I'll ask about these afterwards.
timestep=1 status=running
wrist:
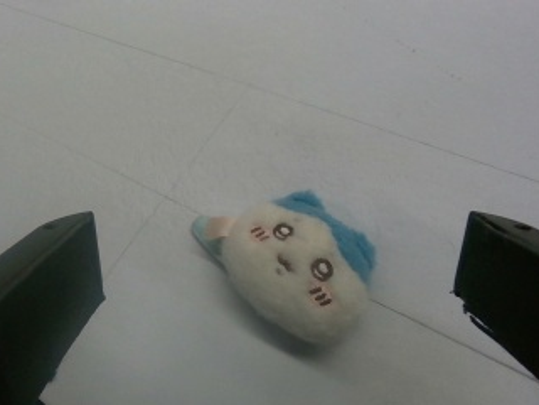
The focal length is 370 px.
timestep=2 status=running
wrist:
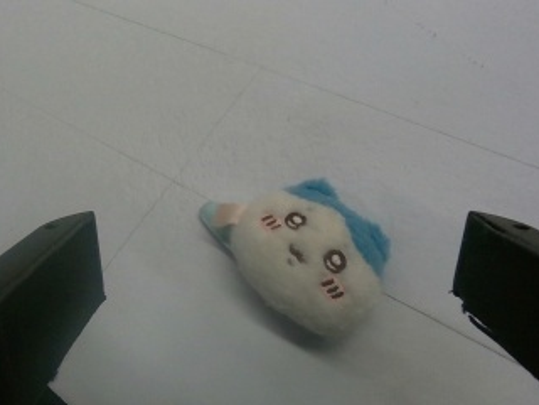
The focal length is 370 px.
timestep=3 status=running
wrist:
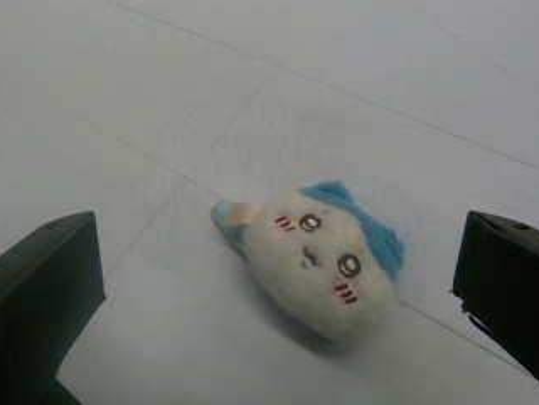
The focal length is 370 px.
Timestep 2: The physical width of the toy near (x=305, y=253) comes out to 65 millimeters.
